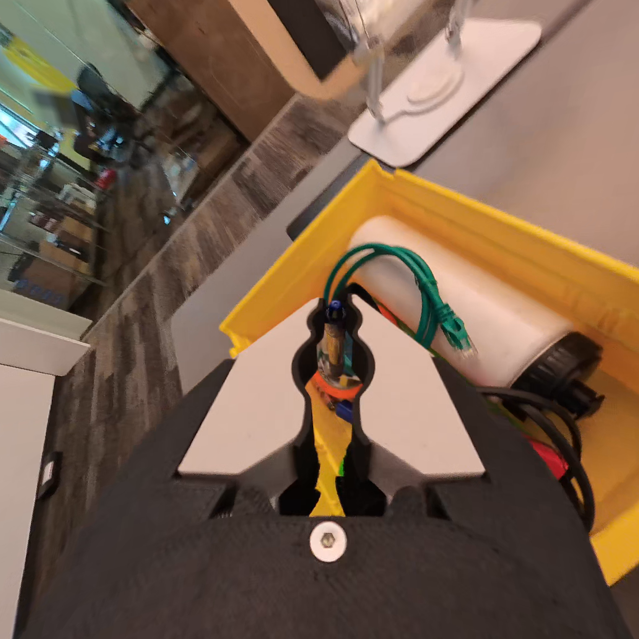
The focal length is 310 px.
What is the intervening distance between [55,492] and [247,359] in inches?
112.64

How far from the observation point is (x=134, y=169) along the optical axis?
4553 mm

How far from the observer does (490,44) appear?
39.2cm

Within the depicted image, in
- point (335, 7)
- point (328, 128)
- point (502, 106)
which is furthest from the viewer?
point (328, 128)

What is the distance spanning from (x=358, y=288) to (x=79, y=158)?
5938 millimetres

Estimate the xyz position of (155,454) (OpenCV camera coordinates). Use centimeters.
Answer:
(-3.6, 3.0, 7.0)

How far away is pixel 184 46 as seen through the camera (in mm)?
2022

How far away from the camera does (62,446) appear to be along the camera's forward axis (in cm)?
233.0

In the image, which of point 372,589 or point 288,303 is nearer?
point 372,589

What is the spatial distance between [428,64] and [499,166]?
0.812 feet

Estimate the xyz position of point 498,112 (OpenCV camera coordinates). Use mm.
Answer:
(206, -236, 347)

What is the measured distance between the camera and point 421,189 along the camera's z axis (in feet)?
0.771

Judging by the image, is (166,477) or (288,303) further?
(288,303)

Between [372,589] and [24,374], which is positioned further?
[24,374]

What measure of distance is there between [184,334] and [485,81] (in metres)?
0.558

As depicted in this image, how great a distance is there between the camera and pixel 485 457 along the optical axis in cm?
6.4

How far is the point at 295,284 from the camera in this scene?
30.9cm

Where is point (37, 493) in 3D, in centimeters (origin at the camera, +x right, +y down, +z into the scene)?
(-186.7, 116.3, 213.9)

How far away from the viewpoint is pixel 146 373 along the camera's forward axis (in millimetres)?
2065

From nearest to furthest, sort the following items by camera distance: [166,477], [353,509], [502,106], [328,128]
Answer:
[166,477] → [353,509] → [502,106] → [328,128]

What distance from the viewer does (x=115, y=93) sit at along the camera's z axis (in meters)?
4.110

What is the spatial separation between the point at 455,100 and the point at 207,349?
0.480m

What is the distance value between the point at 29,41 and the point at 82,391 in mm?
4737
